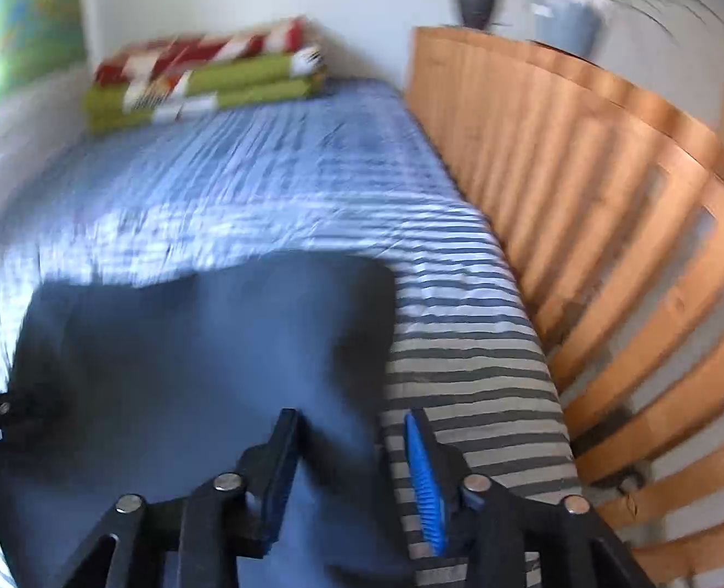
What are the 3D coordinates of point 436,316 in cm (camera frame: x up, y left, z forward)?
(-2.2, -7.6, 33.8)

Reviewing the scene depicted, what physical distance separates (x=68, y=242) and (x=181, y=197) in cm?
23.9

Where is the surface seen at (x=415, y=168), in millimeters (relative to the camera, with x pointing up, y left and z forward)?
(236, -100, 598)

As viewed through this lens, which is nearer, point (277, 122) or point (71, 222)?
point (71, 222)

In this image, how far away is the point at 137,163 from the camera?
668mm

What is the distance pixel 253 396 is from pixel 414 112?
1.049 m

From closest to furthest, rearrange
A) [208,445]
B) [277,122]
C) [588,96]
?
[208,445] → [588,96] → [277,122]

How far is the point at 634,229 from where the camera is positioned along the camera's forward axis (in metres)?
0.227

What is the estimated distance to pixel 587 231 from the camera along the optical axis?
29.7 centimetres

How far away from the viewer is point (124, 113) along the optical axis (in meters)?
0.866

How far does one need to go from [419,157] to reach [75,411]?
0.665 metres

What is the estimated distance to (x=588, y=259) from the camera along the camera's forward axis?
0.299 m

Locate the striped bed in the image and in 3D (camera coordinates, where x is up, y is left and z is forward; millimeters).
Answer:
[465, 346], at (-49, -100, 312)

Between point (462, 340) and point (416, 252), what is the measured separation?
0.444 feet

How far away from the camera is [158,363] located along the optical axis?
150 mm

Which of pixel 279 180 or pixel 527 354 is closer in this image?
pixel 527 354

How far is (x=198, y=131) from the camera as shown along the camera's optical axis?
79.0 cm

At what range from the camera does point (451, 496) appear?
0.067 meters
